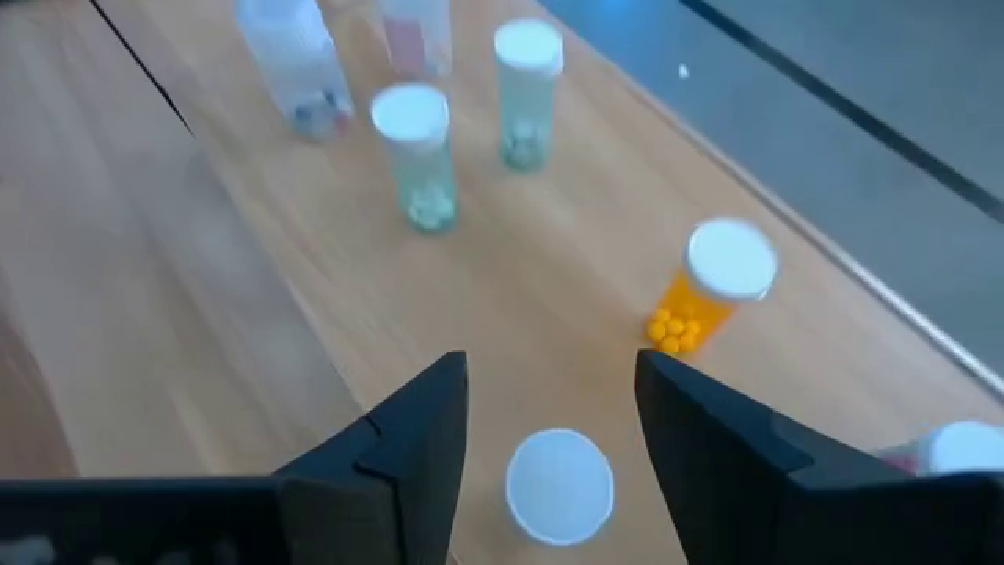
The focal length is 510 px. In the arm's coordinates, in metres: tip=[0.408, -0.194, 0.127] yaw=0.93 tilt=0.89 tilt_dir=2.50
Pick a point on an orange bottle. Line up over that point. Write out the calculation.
Orange bottle: at (708, 291)
Where the gripper would land: (541, 455)
Gap right in the picture ≈ 0.047 m
Gap up in the picture ≈ 0.034 m
Picture right, in the arm's axes = (cos(yaw), sin(yaw)) = (cos(0.93), sin(0.93)) = (0.598, 0.802)
Picture up, in the arm's axes = (-sin(yaw), cos(yaw)) = (-0.802, 0.598)
Move = gap right × picture right + gap up × picture up = 0.047 × (0.598, 0.802) + 0.034 × (-0.802, 0.598) = (0.001, 0.058) m
Goal = tip + move = (0.408, -0.194) + (0.001, 0.058) = (0.409, -0.136) m
Length of the move = √(0.001² + 0.058²) = 0.058 m
Lined up before the move (within 0.02 m)? 0.058 ≥ 0.02, so no
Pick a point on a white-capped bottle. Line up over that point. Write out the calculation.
White-capped bottle: at (560, 482)
Where the gripper would land: (541, 455)
Gap right in the picture ≈ 0.002 m
Gap up in the picture ≈ -0.019 m
Picture right, in the arm's axes = (cos(yaw), sin(yaw)) = (cos(0.93), sin(0.93)) = (0.598, 0.802)
Picture up, in the arm's axes = (-sin(yaw), cos(yaw)) = (-0.802, 0.598)
Move = gap right × picture right + gap up × picture up = 0.002 × (0.598, 0.802) + (-0.019) × (-0.802, 0.598) = (0.016, -0.010) m
Goal = tip + move = (0.408, -0.194) + (0.016, -0.010) = (0.424, -0.204) m
Length of the move = √(0.016² + (-0.010)²) = 0.019 m
Lined up before the move (within 0.02 m)? 0.019 < 0.02, so yes
